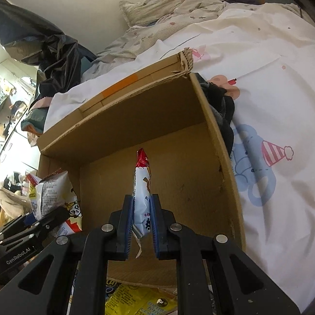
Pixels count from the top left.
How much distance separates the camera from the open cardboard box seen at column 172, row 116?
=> 19.2cm.
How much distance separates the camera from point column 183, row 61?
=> 16.8cm.
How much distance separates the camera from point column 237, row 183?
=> 17.8cm.
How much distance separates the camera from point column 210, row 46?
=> 30.9cm.
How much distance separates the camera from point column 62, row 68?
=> 54.4cm.
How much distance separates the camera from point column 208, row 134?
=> 20.6cm.
